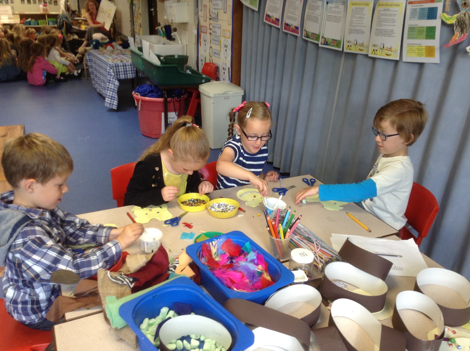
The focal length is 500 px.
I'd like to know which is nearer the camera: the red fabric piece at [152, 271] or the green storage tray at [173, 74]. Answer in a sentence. Between the red fabric piece at [152, 271] and the green storage tray at [173, 74], the one closer to the camera is the red fabric piece.
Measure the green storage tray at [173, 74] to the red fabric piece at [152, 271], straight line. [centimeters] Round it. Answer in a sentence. As the crow flies, the green storage tray at [173, 74] to the red fabric piece at [152, 271] is 235 centimeters.
